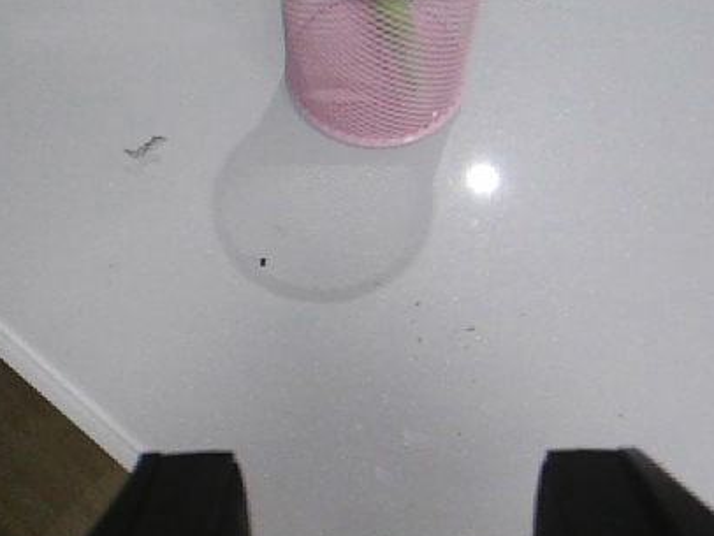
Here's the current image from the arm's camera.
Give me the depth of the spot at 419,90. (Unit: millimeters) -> Close to 349mm.
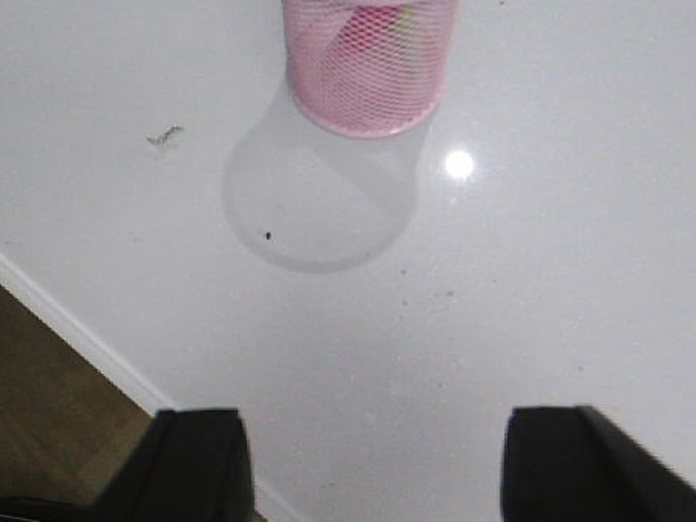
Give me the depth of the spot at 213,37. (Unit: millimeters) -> Close to 401mm.
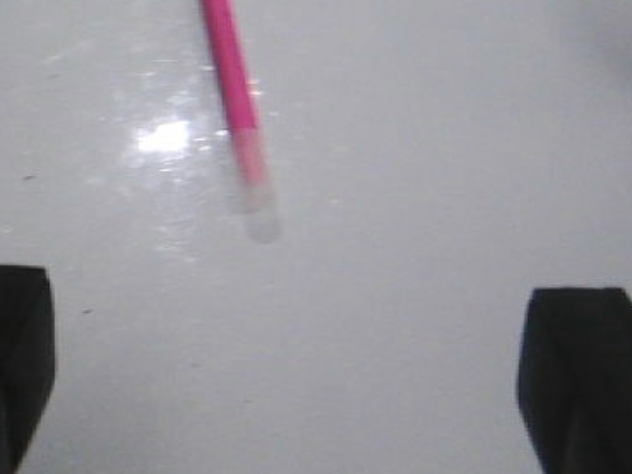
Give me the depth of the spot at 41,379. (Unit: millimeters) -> Close to 103mm.
